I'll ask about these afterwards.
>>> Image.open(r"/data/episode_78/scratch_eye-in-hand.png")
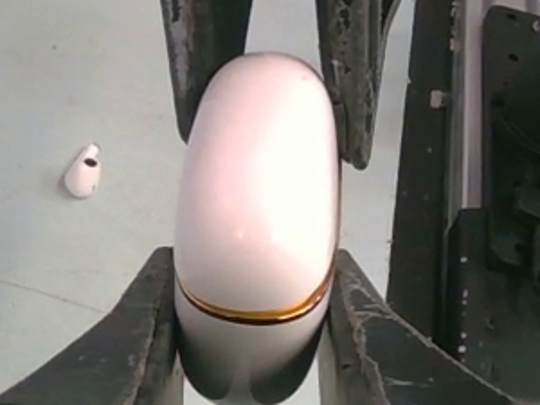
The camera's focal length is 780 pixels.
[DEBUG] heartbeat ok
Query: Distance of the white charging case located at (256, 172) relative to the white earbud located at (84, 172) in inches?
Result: My estimate is 10.0 inches.
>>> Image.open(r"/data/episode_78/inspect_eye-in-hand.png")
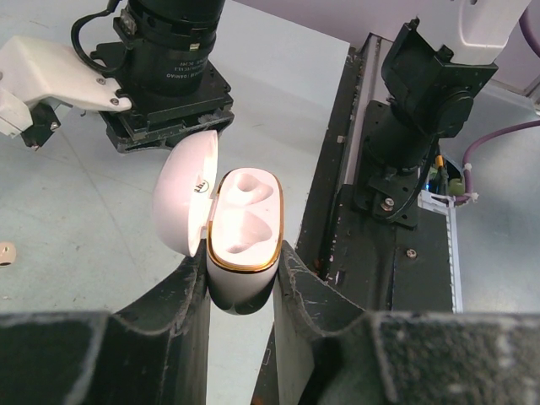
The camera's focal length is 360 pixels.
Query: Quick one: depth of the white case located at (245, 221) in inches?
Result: Depth: 4.4 inches.
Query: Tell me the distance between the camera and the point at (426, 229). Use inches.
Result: It's about 15.0 inches away.
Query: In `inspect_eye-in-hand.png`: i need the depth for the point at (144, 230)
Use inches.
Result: Maybe 12.0 inches.
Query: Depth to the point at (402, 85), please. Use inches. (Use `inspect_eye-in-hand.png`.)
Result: I'd estimate 13.5 inches.
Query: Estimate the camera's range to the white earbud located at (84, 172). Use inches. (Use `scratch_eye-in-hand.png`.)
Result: The white earbud located at (84, 172) sits about 13.7 inches away.
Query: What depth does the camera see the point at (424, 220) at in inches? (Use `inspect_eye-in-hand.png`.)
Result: That's 15.3 inches.
